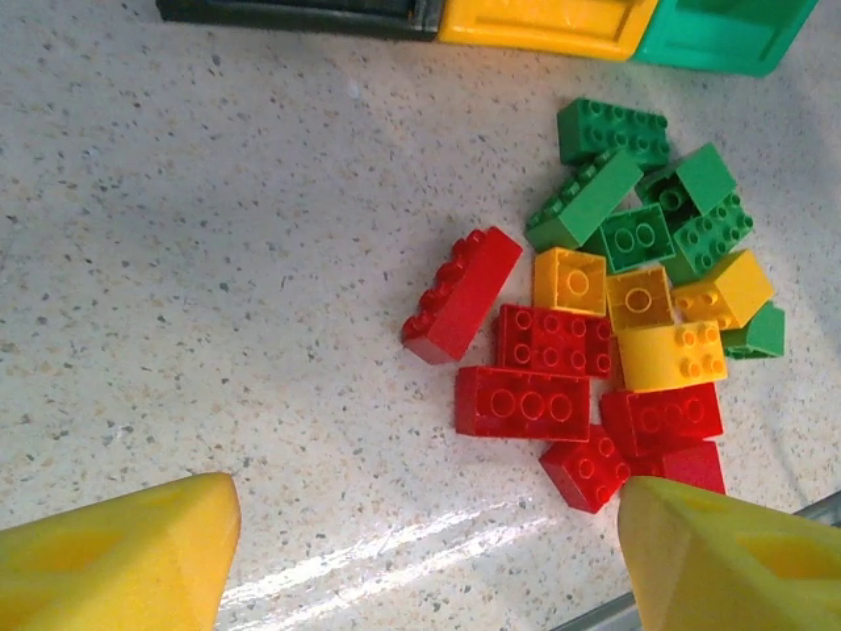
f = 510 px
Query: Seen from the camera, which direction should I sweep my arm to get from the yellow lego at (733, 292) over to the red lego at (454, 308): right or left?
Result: left
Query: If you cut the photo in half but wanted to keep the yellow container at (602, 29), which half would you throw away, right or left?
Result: left
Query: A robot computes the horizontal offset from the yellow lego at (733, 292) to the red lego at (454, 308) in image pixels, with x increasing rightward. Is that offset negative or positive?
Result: negative
